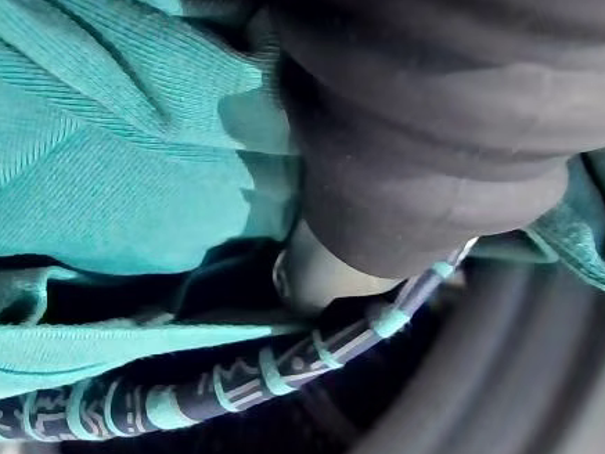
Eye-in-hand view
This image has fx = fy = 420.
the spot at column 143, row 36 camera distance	5.8 cm
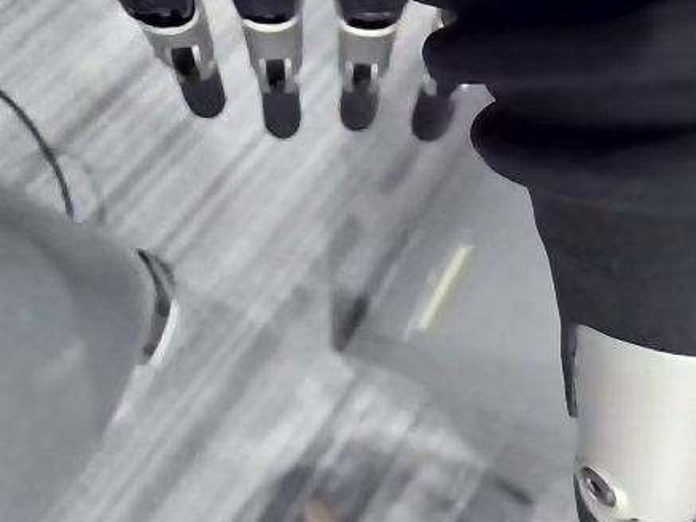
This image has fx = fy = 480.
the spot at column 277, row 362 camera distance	56.4 cm
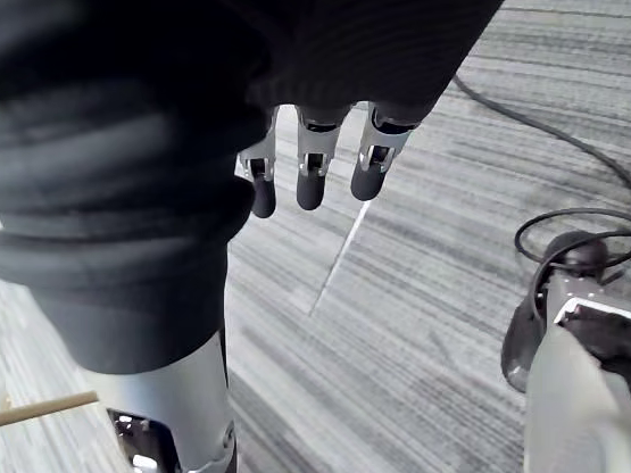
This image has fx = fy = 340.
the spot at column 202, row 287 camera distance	6.0 cm
